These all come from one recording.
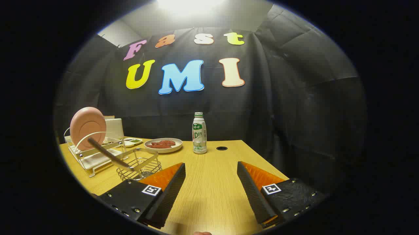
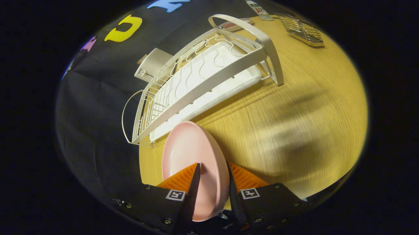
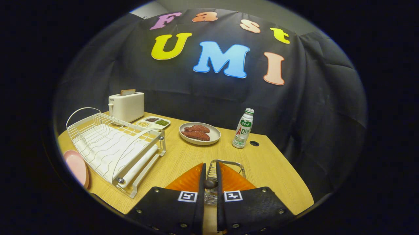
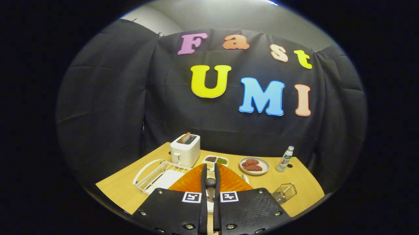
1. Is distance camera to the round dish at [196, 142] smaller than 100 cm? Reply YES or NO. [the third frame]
YES
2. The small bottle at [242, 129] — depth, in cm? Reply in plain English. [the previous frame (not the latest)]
Roughly 43.7 cm from the viewpoint.
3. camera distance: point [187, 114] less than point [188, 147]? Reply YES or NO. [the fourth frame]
NO
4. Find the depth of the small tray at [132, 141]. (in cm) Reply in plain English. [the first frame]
50.8 cm from the camera.
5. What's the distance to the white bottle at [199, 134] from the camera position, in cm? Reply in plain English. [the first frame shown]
I'd estimate 43.8 cm.
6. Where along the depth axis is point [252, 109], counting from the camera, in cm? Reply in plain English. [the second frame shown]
14.7 cm or so.
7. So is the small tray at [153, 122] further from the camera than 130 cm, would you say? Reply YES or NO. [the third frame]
NO
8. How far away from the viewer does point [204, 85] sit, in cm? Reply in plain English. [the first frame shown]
The depth is 70.9 cm.
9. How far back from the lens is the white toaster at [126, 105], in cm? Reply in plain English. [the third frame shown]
Close to 40.5 cm.
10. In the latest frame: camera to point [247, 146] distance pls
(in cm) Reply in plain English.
78.7 cm.
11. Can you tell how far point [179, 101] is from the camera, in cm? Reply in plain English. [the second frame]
That's 13.8 cm.
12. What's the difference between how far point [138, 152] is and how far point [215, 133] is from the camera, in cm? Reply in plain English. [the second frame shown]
Just about 51.1 cm.
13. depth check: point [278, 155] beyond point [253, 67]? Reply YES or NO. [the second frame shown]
NO
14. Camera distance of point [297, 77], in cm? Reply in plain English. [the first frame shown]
Roughly 43.7 cm from the viewpoint.
